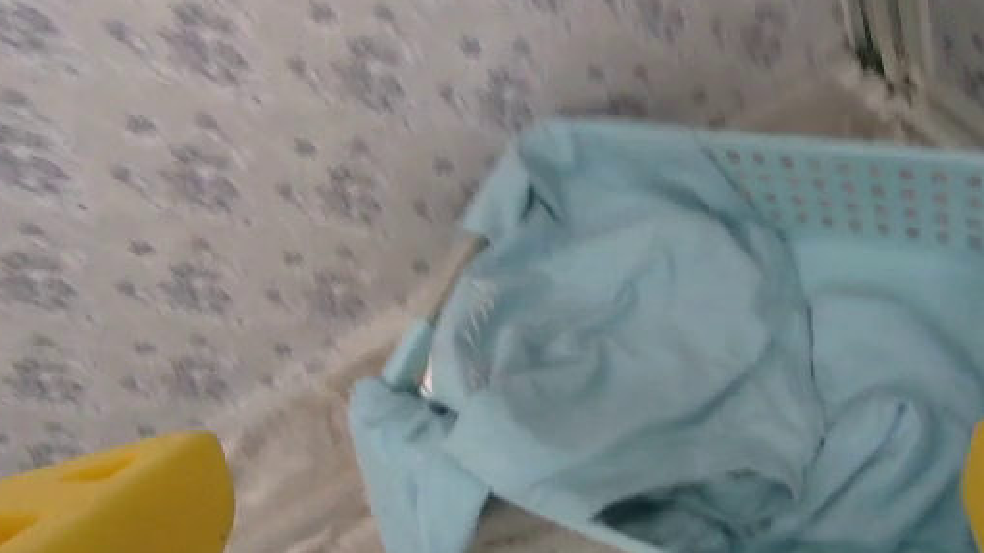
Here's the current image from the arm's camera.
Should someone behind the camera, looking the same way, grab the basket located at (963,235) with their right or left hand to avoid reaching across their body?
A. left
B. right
B
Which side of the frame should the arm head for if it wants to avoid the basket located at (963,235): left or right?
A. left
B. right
A
